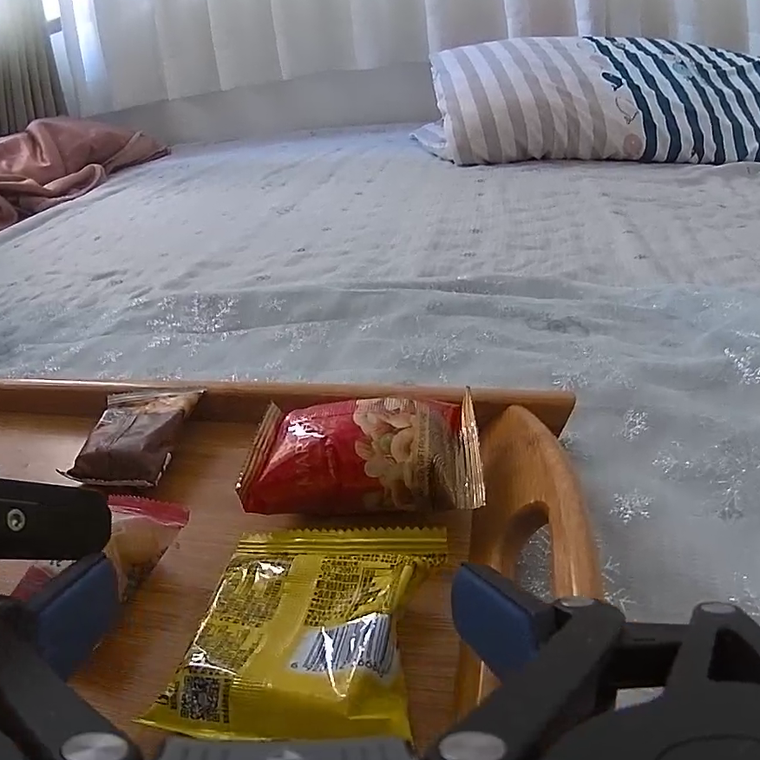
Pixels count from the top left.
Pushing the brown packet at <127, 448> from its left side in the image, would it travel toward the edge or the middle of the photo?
the middle
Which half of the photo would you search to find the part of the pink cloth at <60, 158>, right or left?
left
